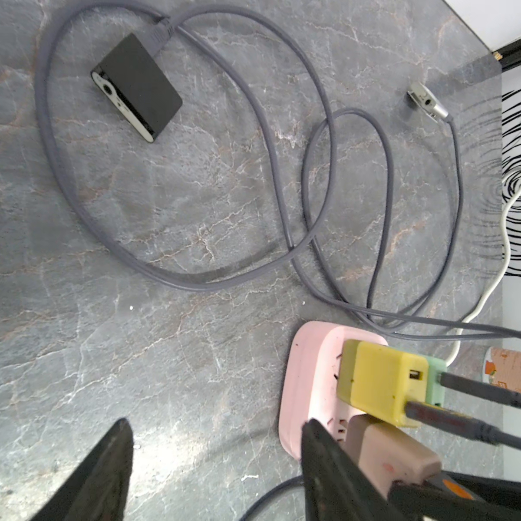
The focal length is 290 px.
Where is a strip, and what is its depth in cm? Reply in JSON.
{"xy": [306, 384], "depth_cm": 20.4}
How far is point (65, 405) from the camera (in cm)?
14.3
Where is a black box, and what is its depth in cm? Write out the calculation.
Pixel: (136, 100)
Edges: (117, 108), (161, 70)
Span in the image = √((161 − 117)² + (108 − 70)²) = 58 px
Physical span ≈ 3.0 cm
Depth = focal length × physical span / span in the image = 290 × 3.0 / 58 = 15.0 cm
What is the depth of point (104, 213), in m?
0.15
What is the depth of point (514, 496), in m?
0.14
